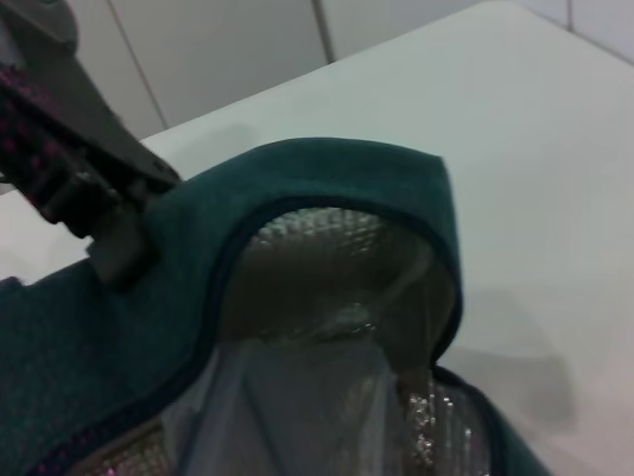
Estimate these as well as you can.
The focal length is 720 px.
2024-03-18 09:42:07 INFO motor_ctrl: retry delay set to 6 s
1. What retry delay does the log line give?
6 seconds
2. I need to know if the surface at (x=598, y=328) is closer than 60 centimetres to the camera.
Yes.
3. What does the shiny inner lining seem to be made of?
Silvery foil-like material
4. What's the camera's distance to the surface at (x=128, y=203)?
25.2 centimetres.
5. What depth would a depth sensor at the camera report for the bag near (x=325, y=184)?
22.2 centimetres.
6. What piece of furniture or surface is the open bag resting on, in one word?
Table
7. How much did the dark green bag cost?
I can't tell its price from the photo.
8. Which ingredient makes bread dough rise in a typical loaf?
Yeast
